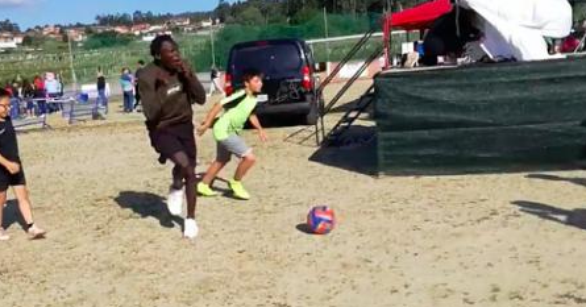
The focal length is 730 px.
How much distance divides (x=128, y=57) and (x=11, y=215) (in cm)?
3207

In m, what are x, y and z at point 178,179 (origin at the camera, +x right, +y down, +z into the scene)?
(-1.16, 0.27, 7.40)

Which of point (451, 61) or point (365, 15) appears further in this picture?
point (365, 15)

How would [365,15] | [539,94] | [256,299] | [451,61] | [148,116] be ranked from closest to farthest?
[256,299]
[148,116]
[539,94]
[451,61]
[365,15]

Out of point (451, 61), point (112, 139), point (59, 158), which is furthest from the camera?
point (112, 139)

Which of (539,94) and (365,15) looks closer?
(539,94)

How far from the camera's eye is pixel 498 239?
20.6ft

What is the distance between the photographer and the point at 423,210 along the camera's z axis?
7.40 meters

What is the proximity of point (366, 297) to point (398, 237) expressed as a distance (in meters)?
1.45

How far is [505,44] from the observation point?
9232 mm

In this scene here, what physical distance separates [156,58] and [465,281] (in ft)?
11.0

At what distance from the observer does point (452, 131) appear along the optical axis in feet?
29.2

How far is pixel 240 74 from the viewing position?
14755 millimetres

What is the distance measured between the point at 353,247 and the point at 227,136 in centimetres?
236

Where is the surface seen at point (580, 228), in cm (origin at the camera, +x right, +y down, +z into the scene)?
(246, 64, 643)

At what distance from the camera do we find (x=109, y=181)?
409 inches

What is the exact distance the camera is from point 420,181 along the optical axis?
8768 millimetres

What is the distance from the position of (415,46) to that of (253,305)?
22901 mm

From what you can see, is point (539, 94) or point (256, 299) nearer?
point (256, 299)

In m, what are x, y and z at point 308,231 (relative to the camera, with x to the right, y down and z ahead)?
(0.15, 0.72, 6.86)

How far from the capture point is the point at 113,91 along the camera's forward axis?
36071mm

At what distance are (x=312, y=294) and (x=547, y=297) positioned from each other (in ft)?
5.14

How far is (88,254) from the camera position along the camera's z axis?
6595mm
